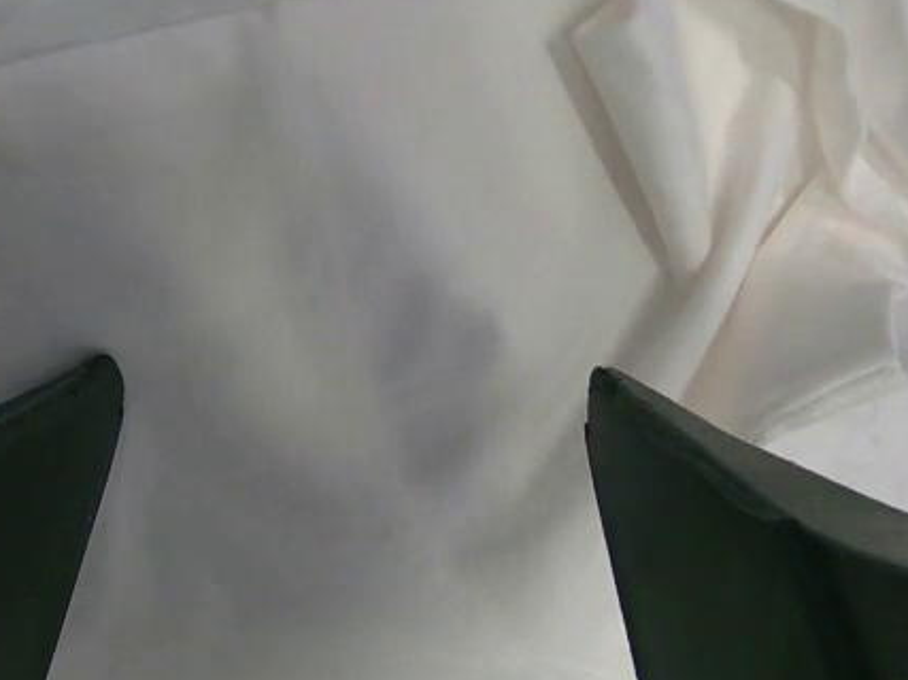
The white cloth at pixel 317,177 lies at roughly 6 inches from the camera.
